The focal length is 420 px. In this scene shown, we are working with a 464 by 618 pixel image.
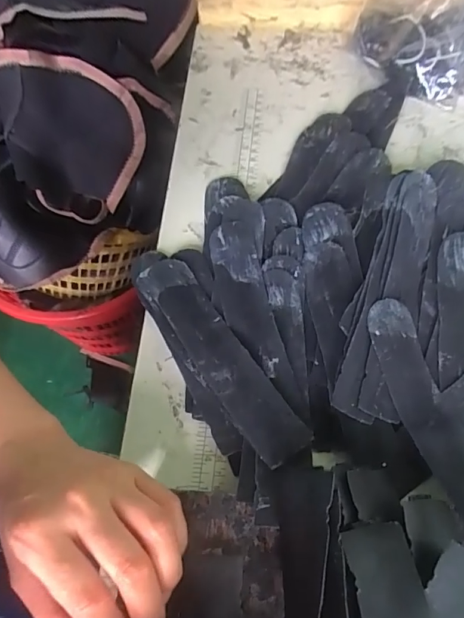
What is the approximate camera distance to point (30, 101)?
2.258ft

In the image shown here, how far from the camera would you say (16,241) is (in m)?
0.75

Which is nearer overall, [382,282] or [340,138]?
[382,282]

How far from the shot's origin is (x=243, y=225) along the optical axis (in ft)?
1.18

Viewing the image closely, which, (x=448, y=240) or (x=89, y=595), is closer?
(x=89, y=595)

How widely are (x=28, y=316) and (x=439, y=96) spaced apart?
837mm

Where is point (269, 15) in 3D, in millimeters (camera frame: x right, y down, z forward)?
(43, -281, 498)

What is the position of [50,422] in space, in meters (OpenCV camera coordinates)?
(-0.117, 0.077, 0.279)

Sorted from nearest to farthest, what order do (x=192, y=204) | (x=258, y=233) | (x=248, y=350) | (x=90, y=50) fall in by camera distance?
(x=248, y=350)
(x=258, y=233)
(x=192, y=204)
(x=90, y=50)

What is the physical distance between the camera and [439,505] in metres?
0.22

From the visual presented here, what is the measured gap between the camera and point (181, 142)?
0.44 metres

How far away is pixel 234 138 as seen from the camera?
1.416 feet

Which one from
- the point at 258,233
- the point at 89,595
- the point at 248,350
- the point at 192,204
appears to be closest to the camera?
the point at 89,595

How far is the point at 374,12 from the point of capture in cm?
44.7

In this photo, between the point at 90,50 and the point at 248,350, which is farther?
the point at 90,50

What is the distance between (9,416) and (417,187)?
13.03 inches

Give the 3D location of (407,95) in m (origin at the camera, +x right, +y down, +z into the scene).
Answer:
(0.160, -0.183, 0.414)

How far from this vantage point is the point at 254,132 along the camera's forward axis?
0.43m

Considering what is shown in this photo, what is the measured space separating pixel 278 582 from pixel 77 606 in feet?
0.35

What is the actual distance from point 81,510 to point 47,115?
0.62 metres

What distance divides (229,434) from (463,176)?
279mm

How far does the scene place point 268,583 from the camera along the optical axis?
21.4cm

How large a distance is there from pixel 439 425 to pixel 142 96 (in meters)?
0.67
